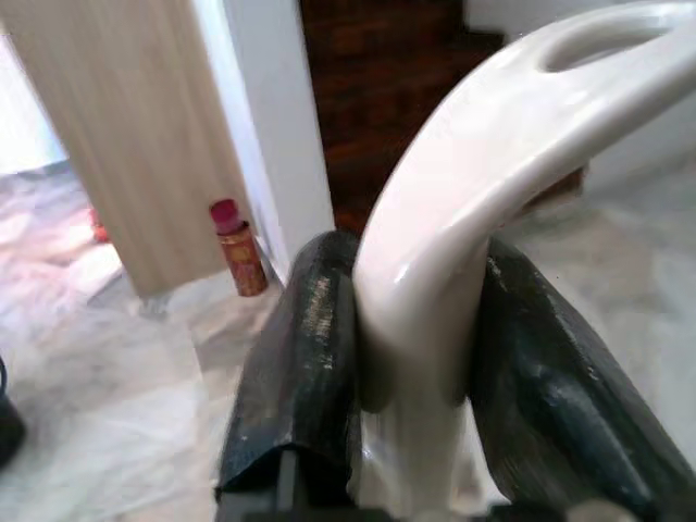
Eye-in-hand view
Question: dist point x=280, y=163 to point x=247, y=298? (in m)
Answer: Estimated: 0.552 m.

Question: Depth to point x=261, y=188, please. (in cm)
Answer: I'd say 113.8 cm.

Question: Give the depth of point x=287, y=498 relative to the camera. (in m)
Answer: I'd say 0.089 m.

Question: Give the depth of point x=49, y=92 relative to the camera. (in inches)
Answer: 44.2 in from the camera.

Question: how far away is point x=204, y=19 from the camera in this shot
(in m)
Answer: 1.047 m.

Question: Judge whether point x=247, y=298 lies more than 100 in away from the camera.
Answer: No

